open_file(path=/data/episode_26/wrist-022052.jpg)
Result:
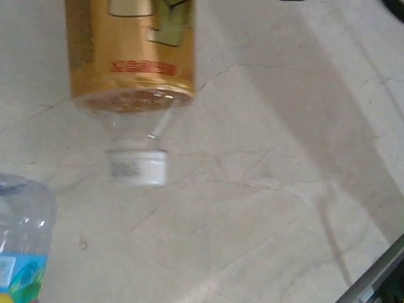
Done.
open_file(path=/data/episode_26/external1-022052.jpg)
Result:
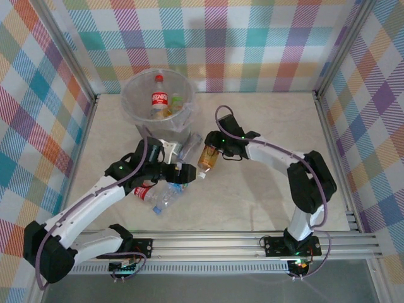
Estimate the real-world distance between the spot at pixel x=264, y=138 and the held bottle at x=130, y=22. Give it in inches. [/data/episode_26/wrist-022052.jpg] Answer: 8.0 inches
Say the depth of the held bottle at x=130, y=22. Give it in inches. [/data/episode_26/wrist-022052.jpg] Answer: 6.9 inches
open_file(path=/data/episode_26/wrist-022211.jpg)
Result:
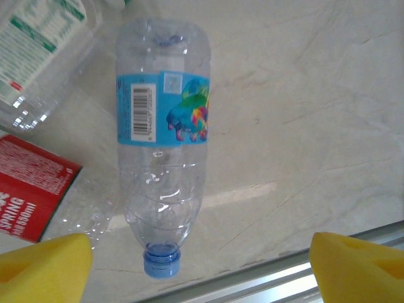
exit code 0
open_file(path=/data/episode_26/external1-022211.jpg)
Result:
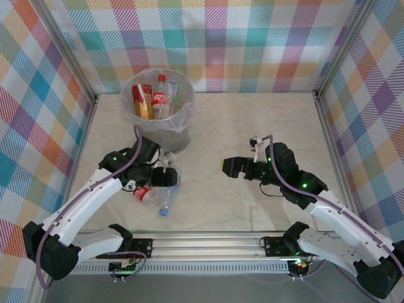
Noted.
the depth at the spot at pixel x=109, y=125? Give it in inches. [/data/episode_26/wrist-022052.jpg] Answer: 10.7 inches
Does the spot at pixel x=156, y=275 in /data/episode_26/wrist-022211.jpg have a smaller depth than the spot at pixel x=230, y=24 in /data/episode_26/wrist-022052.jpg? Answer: yes
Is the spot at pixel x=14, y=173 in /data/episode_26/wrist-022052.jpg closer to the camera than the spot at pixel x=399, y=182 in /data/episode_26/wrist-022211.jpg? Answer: yes
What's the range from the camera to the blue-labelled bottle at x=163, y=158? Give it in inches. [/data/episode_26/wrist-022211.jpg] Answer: 6.7 inches
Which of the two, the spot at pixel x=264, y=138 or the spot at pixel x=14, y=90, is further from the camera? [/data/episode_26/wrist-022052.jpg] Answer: the spot at pixel x=264, y=138
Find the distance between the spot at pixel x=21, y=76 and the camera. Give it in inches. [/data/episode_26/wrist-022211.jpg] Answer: 5.7 inches
